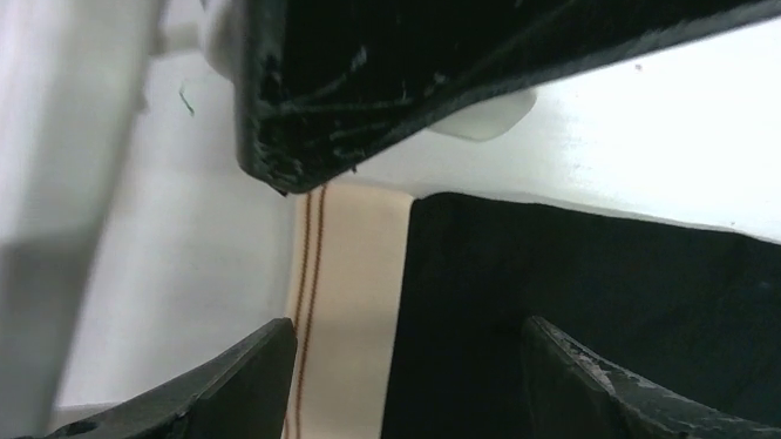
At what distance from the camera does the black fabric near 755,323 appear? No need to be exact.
around 6 in
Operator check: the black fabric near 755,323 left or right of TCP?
right
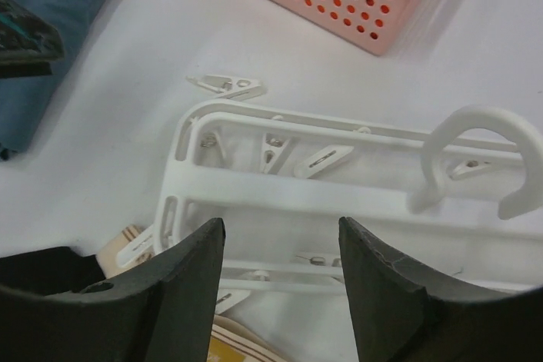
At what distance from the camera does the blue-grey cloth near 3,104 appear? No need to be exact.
around 10 in
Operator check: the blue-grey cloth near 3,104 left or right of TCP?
left
